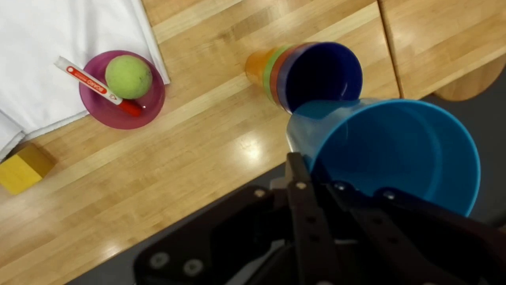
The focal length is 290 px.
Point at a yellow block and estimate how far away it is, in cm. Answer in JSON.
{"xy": [27, 166], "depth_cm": 43.8}
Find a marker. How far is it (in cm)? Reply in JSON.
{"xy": [129, 106], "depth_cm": 45.4}
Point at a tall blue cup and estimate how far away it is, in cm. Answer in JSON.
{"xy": [396, 143], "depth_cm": 20.2}
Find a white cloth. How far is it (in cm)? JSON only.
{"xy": [72, 29], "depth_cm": 43.0}
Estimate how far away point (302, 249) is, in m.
0.084
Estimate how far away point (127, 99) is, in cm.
45.3
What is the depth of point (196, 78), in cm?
49.3
